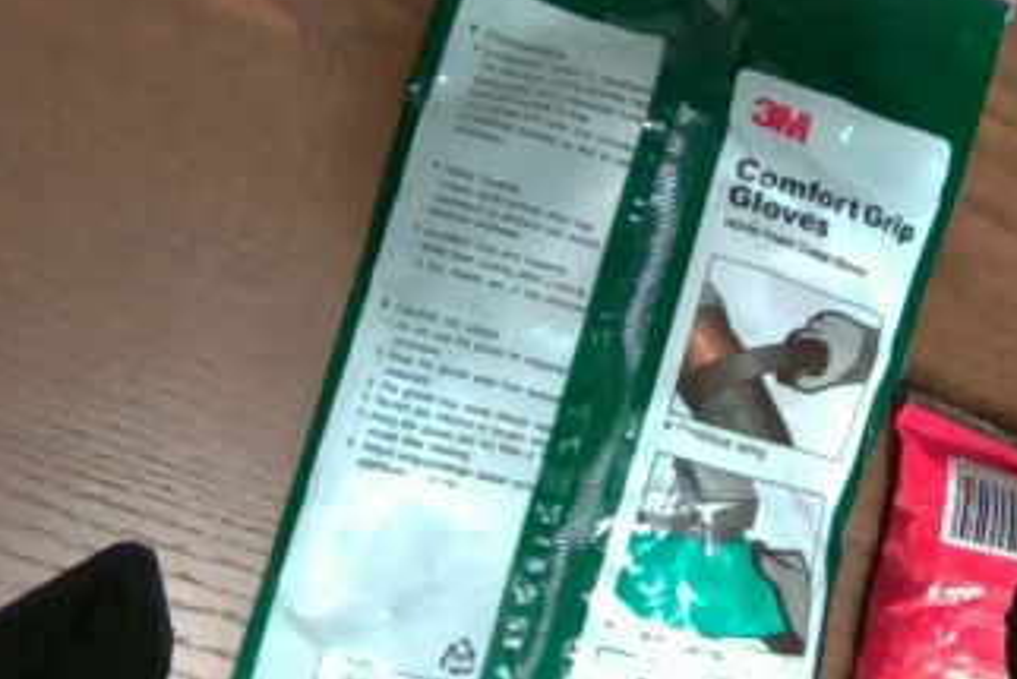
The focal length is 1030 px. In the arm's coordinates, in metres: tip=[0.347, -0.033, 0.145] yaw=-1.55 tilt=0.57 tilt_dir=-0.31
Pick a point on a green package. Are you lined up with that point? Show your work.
Green package: at (696, 93)
Going straight down, the gripper lands at: (449, 437)
Gap right in the picture ≈ 0.057 m
Gap up in the picture ≈ 0.082 m
Picture right, in the arm's axes = (cos(yaw), sin(yaw)) = (cos(-1.55), sin(-1.55)) = (0.021, -1.000)
Picture up, in the arm's axes = (-sin(yaw), cos(yaw)) = (1.000, 0.021)
Move = gap right · picture right + gap up · picture up = 0.057 · (0.021, -1.000) + 0.082 · (1.000, 0.021) = (0.083, -0.055) m
Goal = tip + move = (0.347, -0.033) + (0.083, -0.055) = (0.430, -0.088) m
Distance to move = √(0.083² + (-0.055)²) = 0.100 m
Lined up (within 0.02 m)? 0.100 ≥ 0.02, so no
